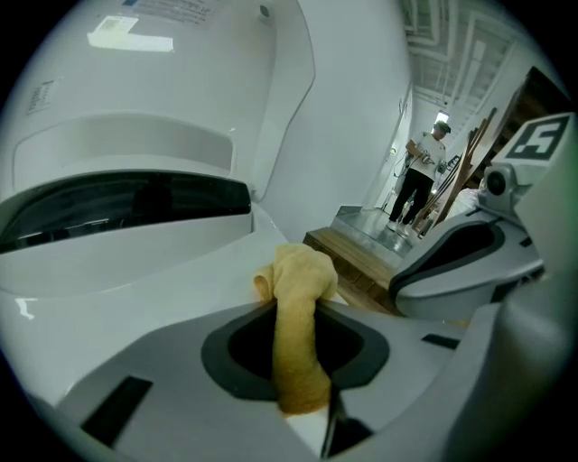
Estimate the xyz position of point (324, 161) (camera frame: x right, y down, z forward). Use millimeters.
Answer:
(170, -338, 605)

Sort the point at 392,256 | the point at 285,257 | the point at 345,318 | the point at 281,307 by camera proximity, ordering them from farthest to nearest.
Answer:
the point at 392,256 → the point at 285,257 → the point at 281,307 → the point at 345,318

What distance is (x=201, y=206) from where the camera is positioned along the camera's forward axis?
0.340 feet

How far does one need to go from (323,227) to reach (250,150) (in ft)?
3.013

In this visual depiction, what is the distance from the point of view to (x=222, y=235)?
0.388 ft

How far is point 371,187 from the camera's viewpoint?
1.558 metres

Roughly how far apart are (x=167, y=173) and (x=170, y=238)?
0.056 meters

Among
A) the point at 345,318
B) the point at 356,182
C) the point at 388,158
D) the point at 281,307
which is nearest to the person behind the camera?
the point at 345,318

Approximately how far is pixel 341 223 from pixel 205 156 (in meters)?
1.062

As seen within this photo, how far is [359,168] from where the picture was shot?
37.81 inches

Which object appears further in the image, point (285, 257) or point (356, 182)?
point (356, 182)

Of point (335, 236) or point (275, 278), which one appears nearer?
point (275, 278)

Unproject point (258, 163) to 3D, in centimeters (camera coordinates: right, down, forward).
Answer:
(-4.5, -10.0, 18.5)

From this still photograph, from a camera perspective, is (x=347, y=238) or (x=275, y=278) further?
(x=347, y=238)

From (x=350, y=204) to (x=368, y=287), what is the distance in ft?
2.790

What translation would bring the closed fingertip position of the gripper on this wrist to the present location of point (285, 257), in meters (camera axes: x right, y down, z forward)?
(-0.011, -0.032, 0.002)

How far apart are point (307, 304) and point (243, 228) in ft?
0.314

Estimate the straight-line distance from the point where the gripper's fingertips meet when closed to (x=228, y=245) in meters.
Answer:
0.078

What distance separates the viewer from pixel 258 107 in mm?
161

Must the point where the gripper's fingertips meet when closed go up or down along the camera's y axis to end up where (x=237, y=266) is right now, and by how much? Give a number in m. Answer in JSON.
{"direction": "up", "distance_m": 0.022}

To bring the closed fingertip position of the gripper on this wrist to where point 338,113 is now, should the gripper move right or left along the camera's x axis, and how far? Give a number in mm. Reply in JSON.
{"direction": "right", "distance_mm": 201}

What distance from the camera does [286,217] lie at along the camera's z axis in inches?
25.29

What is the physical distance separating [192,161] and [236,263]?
15.5 cm

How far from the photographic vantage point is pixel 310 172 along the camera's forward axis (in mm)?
576

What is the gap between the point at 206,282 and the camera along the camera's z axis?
9.3 cm

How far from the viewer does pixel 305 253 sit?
0.113m

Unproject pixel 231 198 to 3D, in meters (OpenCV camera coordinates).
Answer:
(-0.058, -0.034, 0.129)
